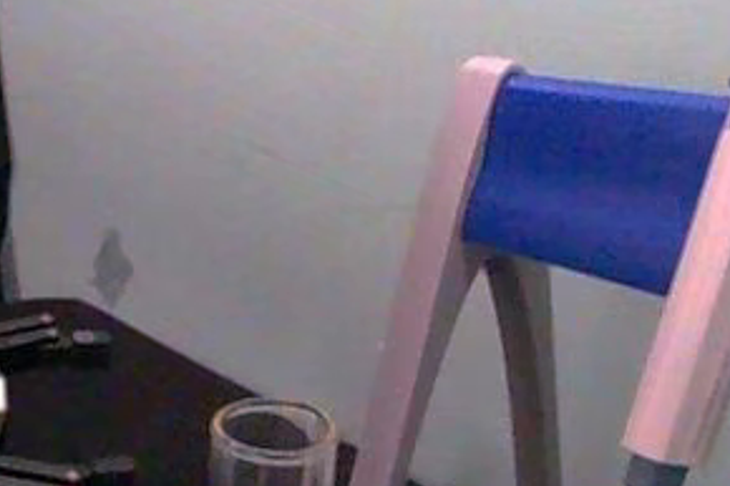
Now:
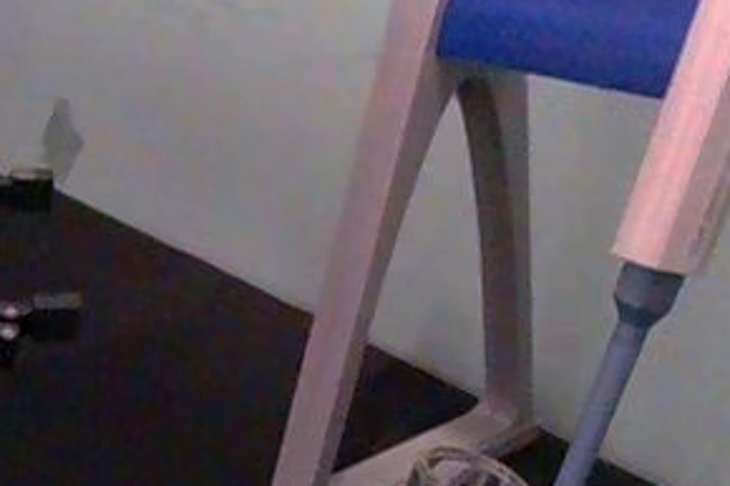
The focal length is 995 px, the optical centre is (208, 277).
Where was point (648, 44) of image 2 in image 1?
[651, 250]
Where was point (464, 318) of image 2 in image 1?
[499, 460]
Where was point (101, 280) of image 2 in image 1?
[151, 413]
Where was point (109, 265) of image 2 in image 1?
[158, 397]
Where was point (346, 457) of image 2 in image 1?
out of view
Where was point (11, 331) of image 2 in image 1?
out of view
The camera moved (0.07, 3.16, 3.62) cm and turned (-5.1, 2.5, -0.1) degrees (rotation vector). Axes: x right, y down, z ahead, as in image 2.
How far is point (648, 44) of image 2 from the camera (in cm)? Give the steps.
Same point in image 1: (651, 250)
Lens distortion: small
With the camera's turn undone = (651, 250) rotated by (5.1, -2.5, 0.1) degrees = (603, 163)
Shift in y = 163 − 44 = 119 px
Pixels from centre = 163 − 277 = -114 px
Depth = (focal length × move down − pixels from centre × move ahead) ÷ shift = (995 × 3.16 − (-114) × 3.62) ÷ 119 = (3144.2 − (-412.68)) ÷ 119 = 3556.88 ÷ 119 = 29.9 cm
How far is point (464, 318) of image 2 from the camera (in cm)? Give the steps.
Same point in image 1: (499, 460)
Lens distortion: small
With the camera's turn undone = (499, 460) rotated by (5.1, -2.5, 0.1) degrees = (449, 369)
Shift in y = 369 − 318 = 51 px
Pixels from centre = 369 − 277 = 92 px
Depth = (focal length × move down − pixels from centre × move ahead) ÷ shift = (995 × 3.16 − 92 × 3.62) ÷ 51 = (3144.2 − 333.04) ÷ 51 = 2811.16 ÷ 51 = 55.1 cm
